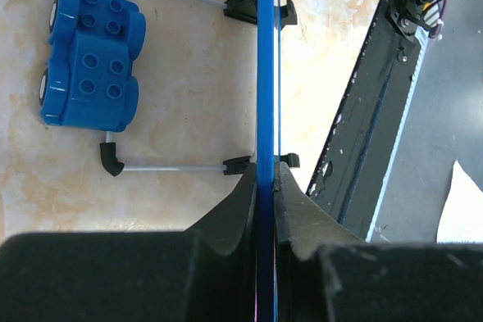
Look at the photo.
Query: I need to know whether the blue toy brick car is less than 8.2 centimeters from the hand's fingertips.
Result: nope
